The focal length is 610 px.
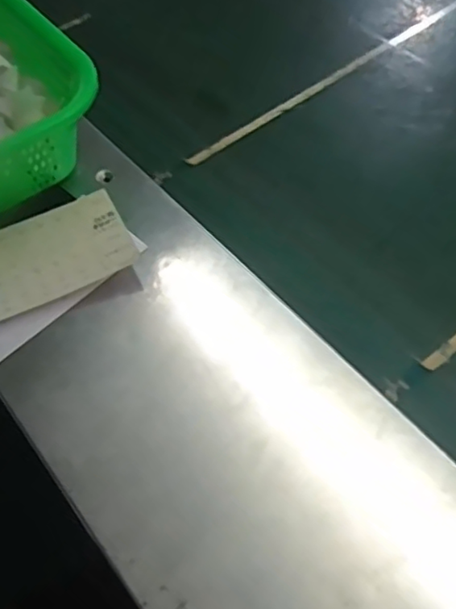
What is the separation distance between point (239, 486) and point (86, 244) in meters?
0.249

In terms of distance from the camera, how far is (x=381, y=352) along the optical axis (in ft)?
1.771

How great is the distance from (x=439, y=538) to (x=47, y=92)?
500 mm

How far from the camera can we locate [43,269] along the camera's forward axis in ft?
1.718

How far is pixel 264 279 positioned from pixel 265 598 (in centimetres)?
26.4

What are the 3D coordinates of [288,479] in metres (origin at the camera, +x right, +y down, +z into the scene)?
(0.040, 0.123, 0.443)

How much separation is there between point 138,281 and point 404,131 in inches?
14.44

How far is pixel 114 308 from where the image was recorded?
20.47 inches

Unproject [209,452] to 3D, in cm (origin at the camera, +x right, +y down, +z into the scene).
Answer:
(-1.6, 10.8, 45.3)

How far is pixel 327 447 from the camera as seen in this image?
461mm

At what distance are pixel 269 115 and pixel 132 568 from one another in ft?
1.614

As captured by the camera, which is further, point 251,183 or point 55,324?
point 251,183

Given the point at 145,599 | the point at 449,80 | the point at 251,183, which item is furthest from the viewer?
the point at 449,80

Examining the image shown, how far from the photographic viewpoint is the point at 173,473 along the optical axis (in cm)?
44.4

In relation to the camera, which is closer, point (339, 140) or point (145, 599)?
point (145, 599)

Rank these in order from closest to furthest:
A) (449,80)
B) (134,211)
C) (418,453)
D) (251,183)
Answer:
1. (418,453)
2. (134,211)
3. (251,183)
4. (449,80)

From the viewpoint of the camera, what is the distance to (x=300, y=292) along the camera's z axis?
567 millimetres

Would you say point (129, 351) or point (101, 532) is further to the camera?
point (129, 351)

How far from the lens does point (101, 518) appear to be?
1.382ft

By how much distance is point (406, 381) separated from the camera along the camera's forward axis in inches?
20.68

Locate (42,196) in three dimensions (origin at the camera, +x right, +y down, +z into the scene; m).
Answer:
(-0.183, -0.106, 0.578)

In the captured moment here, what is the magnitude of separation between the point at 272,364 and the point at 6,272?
24.5 centimetres

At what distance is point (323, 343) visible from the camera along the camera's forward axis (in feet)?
1.690
